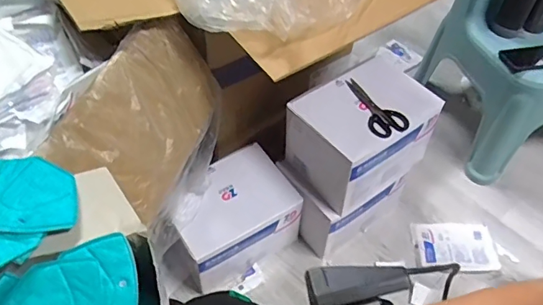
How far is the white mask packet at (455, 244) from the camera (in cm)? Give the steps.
Opposite edges: (412, 244), (494, 244)
Actual span ≈ 20.5 cm
Span in the image = 494 − 412 = 82 px
Focal length ≈ 480 px
Distance = focal length × actual span / span in the image = 480 × 20.5 / 82 = 120.0 cm
